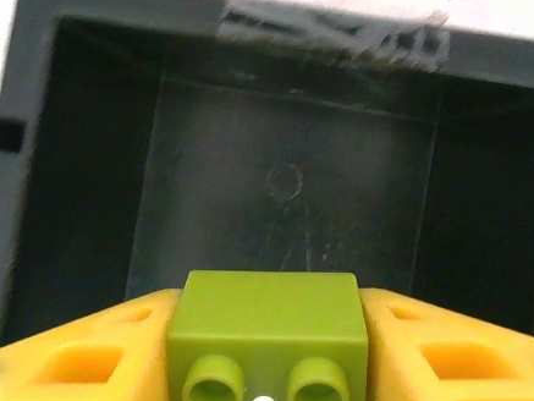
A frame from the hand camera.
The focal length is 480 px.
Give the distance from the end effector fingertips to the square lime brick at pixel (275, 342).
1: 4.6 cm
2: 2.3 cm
2
